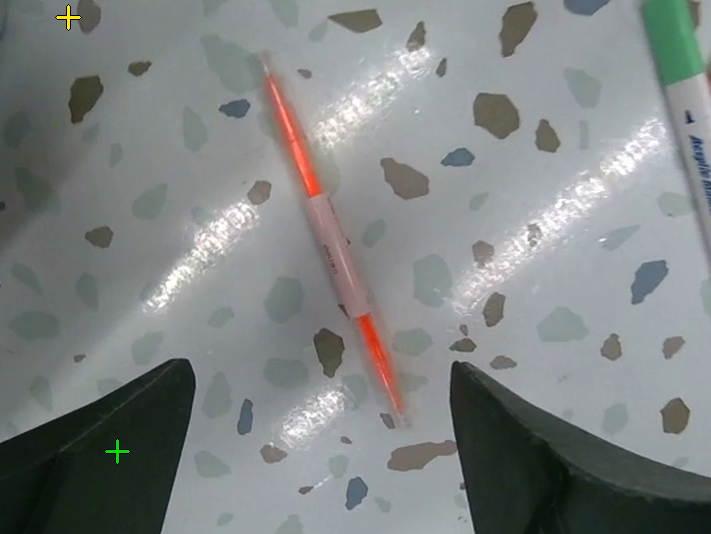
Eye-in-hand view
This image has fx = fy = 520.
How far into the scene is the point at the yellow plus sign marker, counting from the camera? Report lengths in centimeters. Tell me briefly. It's about 18.8 centimeters away.
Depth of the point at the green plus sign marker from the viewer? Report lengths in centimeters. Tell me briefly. Its depth is about 9.5 centimeters.
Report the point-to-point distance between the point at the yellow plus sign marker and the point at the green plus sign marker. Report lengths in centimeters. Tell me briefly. Roughly 16.7 centimeters in a straight line.
